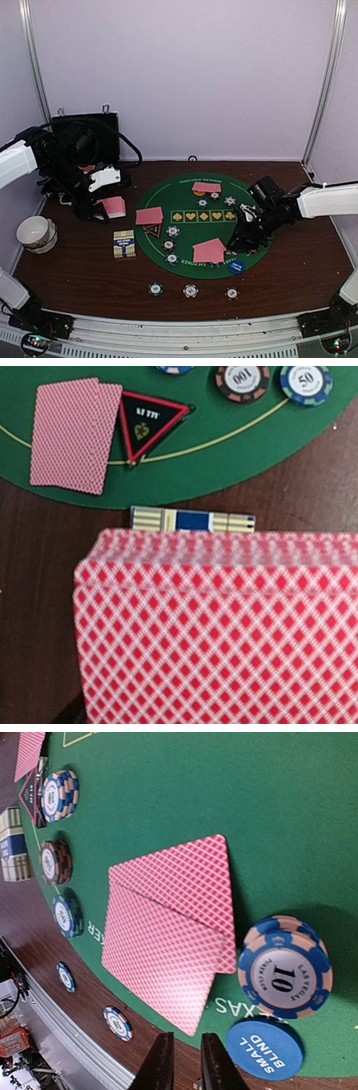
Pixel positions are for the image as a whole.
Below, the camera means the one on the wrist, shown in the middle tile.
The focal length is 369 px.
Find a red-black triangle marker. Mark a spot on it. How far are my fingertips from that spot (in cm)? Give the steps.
Where the fingertips would meet: at (223, 706), depth ≈ 9.3 cm
Red-black triangle marker: at (149, 422), depth ≈ 26.9 cm
Ahead = object depth - fingertip depth = 26.9 - 9.3 = 17.6 cm
Right of the fingertips ≈ -5.4 cm
Down from the fingertips ≈ -12.3 cm
Straight-line distance = sqrt(ahead^2 + right^2 + down^2) = sqrt(17.6^2 + (-5.4)^2 + (-12.3)^2) = 22.1 cm
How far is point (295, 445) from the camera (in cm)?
27.5
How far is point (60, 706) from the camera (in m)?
0.296
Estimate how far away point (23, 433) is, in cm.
28.8
